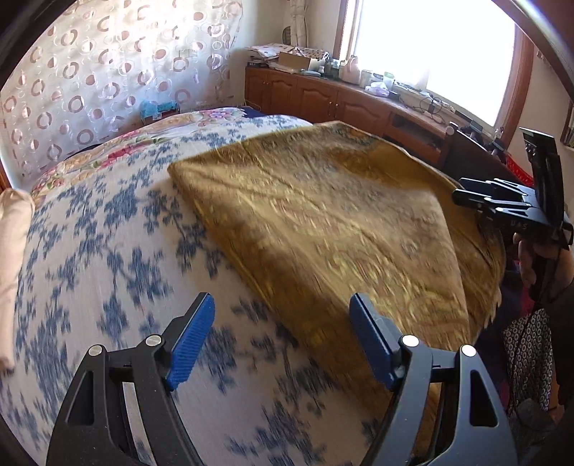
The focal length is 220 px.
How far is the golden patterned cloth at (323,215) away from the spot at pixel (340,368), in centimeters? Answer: Around 12.4 centimeters, point to point.
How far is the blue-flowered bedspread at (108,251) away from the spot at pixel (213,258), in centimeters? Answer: Around 11.2 centimeters, point to point.
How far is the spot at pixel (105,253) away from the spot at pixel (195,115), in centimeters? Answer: Around 118.2 centimeters, point to point.
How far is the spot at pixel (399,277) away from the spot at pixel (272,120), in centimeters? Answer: Around 35.6 centimeters, point to point.
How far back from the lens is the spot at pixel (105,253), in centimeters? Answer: 16.3 centimeters or so.
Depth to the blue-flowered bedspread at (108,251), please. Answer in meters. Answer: I'd say 0.165 meters.
